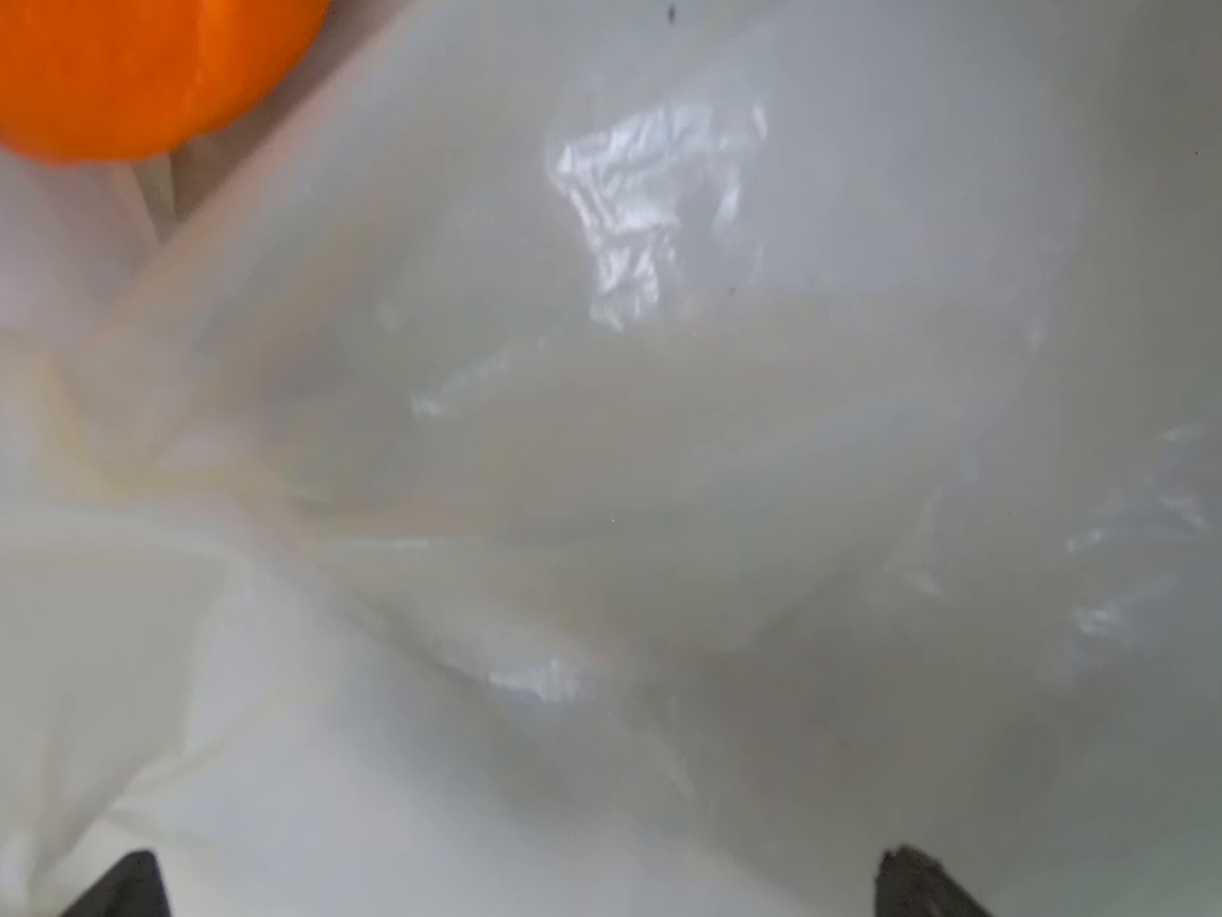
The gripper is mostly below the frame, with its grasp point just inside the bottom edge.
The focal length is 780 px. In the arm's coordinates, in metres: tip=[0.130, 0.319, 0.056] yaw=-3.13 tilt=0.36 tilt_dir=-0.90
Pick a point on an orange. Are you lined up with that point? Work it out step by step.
Orange: pixel (68, 13)
Going straight down, the gripper lands at: (583, 703)
Offset right in the picture ≈ -0.048 m
Offset up in the picture ≈ 0.095 m
Picture right, in the arm's axes = (cos(yaw), sin(yaw)) = (cos(-3.13), sin(-3.13)) = (-1.000, -0.012)
Picture up, in the arm's axes = (-sin(yaw), cos(yaw)) = (0.012, -1.000)
Move = offset right * picture right + offset up * picture up = -0.048 * (-1.000, -0.012) + 0.095 * (0.012, -1.000) = (0.049, -0.094) m
New position = tip + move = (0.130, 0.319) + (0.049, -0.094) = (0.179, 0.225) m
Distance to move = sqrt(0.049^2 + (-0.094)^2) = 0.106 m
Lined up (within 0.02 m)? 0.106 >= 0.02, so no
